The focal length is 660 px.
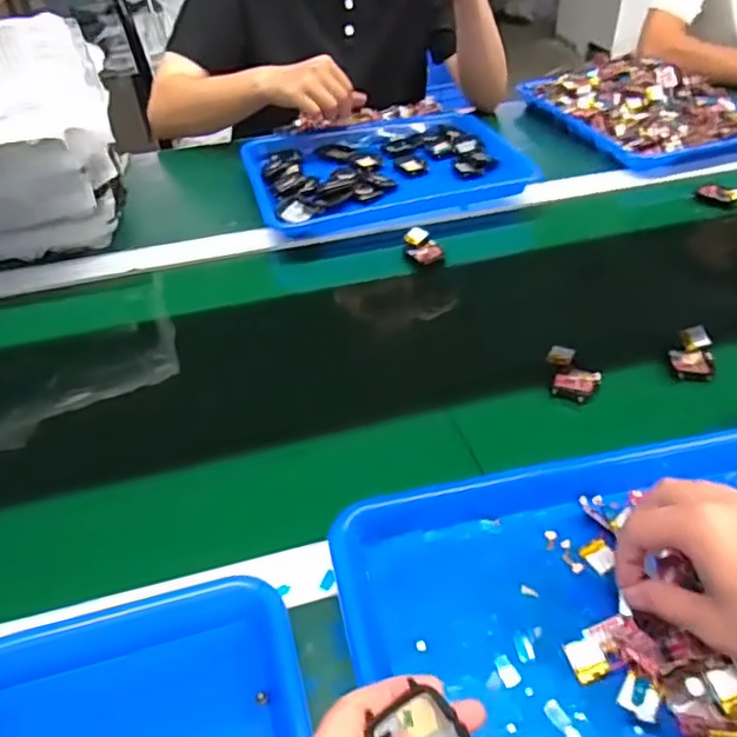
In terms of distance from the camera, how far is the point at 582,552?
43.3cm

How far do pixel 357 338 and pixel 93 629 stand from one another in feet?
2.517

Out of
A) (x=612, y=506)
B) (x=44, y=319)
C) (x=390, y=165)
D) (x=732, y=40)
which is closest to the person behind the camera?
(x=612, y=506)

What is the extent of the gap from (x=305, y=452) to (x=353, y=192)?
44.9 cm

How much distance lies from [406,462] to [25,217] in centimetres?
64.3

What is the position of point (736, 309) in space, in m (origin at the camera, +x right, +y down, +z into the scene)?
(0.713, -0.115, 1.278)

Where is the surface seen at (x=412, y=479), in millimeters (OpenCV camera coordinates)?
(71, 179, 1060)

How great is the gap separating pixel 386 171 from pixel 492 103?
0.256 m

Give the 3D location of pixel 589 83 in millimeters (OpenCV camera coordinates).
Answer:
(321, -415, 960)

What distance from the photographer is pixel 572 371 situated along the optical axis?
0.564 m

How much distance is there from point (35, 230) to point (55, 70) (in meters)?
0.161

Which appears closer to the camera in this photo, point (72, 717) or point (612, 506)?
point (72, 717)

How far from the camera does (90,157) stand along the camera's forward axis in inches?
24.95

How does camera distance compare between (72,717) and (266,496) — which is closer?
(72,717)

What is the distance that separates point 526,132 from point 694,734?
886mm

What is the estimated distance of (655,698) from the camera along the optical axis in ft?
1.177

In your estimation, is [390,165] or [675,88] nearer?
[390,165]

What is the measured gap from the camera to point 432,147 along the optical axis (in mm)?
867

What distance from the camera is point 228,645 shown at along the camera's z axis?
1.267ft

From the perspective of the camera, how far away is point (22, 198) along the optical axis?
25.89 inches

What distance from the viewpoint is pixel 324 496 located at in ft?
3.445

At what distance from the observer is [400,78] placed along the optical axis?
106.6 centimetres

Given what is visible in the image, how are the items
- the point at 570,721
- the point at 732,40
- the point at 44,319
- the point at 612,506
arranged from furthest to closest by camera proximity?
the point at 732,40
the point at 44,319
the point at 612,506
the point at 570,721
